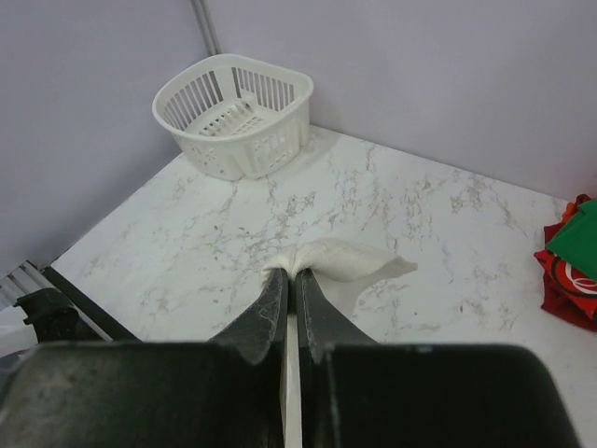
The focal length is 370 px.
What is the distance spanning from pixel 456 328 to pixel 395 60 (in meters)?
0.545

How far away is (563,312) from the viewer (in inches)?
23.38

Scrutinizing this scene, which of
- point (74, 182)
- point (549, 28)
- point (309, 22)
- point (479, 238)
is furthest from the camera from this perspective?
point (74, 182)

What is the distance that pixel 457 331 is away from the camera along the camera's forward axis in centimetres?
61.8

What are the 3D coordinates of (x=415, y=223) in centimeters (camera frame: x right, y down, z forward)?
(25.2, -0.3, 77.3)

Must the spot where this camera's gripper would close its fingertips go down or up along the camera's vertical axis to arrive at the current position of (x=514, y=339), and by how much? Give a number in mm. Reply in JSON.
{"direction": "down", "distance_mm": 169}

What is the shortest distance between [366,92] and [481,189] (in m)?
0.345

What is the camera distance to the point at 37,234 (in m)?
0.867

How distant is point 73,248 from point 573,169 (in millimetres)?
1100

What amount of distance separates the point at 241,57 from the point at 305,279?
102.9 centimetres

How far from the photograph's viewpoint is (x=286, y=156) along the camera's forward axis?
3.035 ft

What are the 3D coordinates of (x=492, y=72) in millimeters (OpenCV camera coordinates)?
(361, -281, 664)

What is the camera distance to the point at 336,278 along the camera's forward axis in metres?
0.151

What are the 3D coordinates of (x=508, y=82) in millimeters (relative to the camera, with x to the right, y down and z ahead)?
(389, -261, 662)

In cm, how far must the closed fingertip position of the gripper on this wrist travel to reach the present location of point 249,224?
69.7

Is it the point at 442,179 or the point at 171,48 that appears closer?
the point at 442,179

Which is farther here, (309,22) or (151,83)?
(151,83)

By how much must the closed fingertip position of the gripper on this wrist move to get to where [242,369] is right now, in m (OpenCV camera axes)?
(-0.004, -0.004, -0.107)

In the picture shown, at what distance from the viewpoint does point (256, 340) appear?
79 mm

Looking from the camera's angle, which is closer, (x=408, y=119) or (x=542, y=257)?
(x=542, y=257)

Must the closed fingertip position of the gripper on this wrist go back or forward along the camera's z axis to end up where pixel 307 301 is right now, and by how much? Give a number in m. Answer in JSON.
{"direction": "back", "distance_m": 0.045}

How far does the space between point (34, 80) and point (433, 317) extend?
911mm

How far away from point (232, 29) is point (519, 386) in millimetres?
1099

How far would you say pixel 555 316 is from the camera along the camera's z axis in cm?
61.0

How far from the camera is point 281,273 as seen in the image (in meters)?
0.133

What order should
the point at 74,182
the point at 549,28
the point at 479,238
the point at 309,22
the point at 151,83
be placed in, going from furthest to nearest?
the point at 151,83 → the point at 74,182 → the point at 309,22 → the point at 479,238 → the point at 549,28

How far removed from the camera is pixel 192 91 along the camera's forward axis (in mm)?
1052
